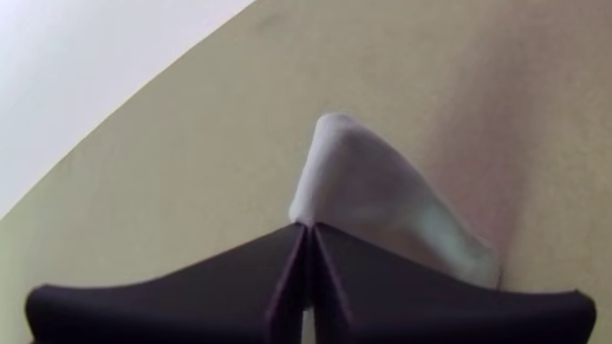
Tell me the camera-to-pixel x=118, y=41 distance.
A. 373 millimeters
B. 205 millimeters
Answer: A
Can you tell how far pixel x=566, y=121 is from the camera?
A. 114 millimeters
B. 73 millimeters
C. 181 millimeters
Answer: C
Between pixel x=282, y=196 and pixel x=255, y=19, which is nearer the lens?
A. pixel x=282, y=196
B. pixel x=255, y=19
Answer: A
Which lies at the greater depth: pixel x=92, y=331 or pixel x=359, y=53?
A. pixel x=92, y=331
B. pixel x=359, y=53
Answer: B
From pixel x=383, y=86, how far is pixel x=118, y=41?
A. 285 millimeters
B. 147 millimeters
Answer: A
